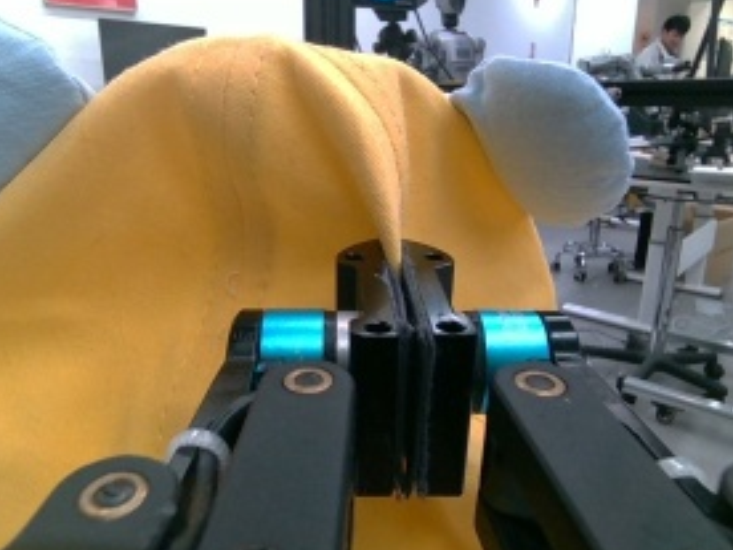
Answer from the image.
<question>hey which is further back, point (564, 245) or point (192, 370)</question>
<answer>Point (564, 245).</answer>
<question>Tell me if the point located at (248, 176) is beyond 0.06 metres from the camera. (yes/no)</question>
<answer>Yes.</answer>
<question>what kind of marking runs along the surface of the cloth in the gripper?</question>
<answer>it has faint lines of stitching running along it.</answer>
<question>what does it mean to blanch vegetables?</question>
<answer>boil them briefly, then cool in ice water</answer>
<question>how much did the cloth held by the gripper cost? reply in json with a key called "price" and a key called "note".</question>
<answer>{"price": null, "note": "can't tell the price from the photo"}</answer>
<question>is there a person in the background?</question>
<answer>yes, at the upper right</answer>
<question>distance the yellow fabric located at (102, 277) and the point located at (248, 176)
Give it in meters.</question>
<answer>0.04 metres.</answer>
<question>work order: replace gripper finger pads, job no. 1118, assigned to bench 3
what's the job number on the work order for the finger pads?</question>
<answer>the job number is 1118.</answer>
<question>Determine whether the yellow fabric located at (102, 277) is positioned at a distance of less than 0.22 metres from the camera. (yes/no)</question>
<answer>Yes.</answer>
